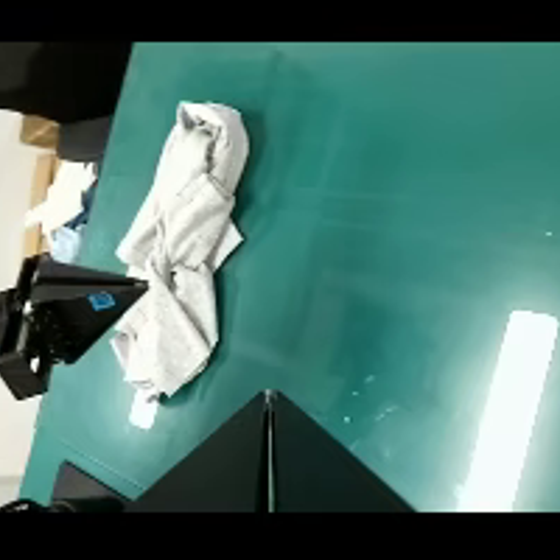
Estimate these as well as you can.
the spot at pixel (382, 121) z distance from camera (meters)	0.672
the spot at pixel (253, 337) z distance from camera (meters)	0.714
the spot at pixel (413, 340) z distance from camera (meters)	0.600
